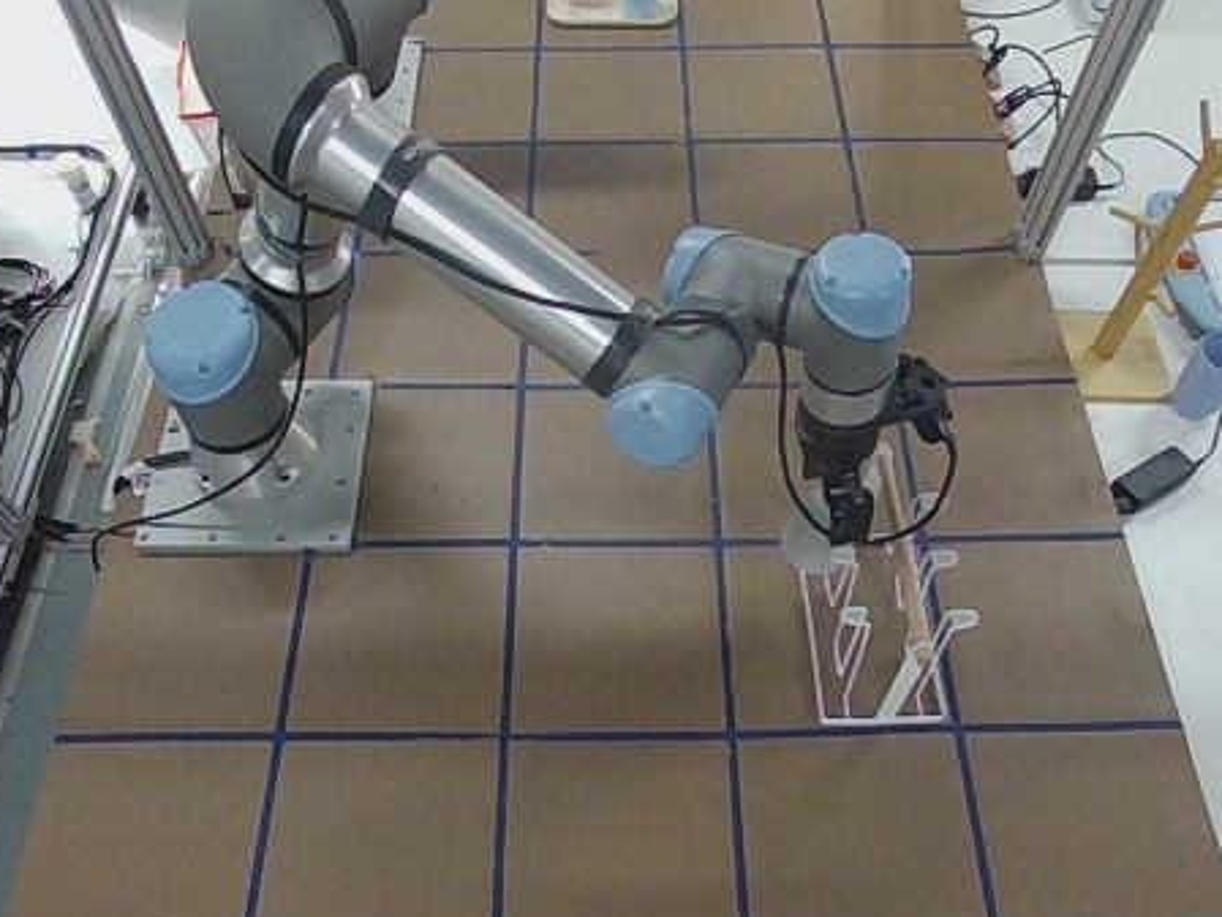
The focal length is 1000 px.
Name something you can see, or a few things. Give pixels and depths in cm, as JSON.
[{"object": "wooden mug tree stand", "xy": [1122, 352], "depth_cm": 140.0}, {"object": "aluminium frame post", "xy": [1109, 80], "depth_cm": 116.9}, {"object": "black power adapter", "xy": [1171, 466], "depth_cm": 129.9}]
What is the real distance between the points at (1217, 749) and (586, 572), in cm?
73.7
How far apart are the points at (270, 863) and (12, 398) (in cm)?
161.1
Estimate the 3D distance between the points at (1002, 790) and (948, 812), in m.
0.06
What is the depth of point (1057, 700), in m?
1.07
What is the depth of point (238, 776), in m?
1.04
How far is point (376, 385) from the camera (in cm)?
129.4
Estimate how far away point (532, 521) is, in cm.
119.7
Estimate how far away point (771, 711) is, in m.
1.07
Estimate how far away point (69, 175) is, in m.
2.42
